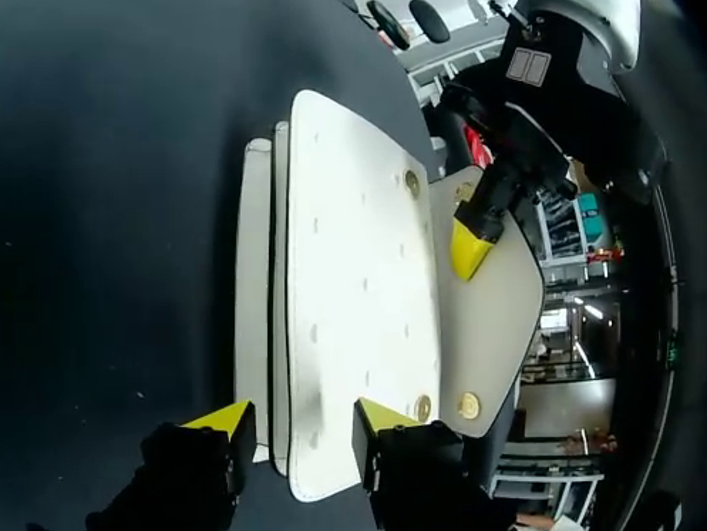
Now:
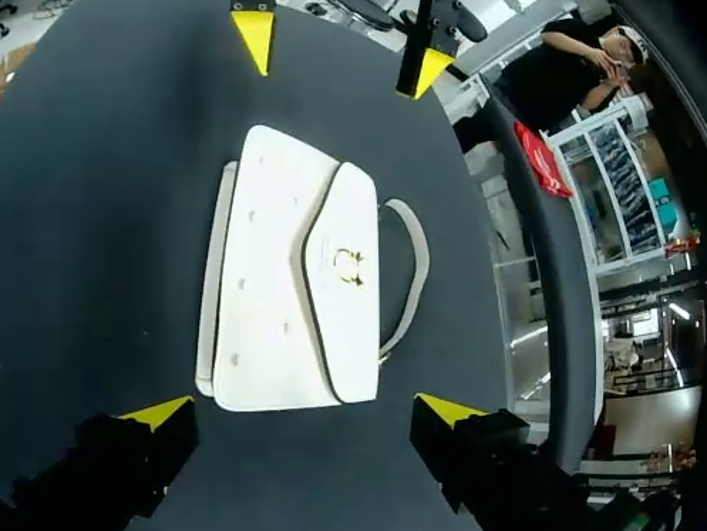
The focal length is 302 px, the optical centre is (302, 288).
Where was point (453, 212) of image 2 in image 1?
hidden
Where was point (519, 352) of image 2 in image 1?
hidden
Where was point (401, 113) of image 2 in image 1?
[392, 104]
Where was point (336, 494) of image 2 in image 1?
[353, 520]
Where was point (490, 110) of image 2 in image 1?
[441, 110]
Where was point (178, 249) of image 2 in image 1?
[178, 253]
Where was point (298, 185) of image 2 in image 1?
[359, 180]
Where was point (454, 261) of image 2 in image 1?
hidden
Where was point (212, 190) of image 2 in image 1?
[223, 163]
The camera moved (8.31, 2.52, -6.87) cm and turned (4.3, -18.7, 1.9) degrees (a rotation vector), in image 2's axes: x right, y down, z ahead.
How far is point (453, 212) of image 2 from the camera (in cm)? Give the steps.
Same point in image 1: hidden, so can't triangulate
Depth ≈ 39.9 cm
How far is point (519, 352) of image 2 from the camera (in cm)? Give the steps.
Same point in image 1: hidden, so can't triangulate
Depth ≈ 160.4 cm
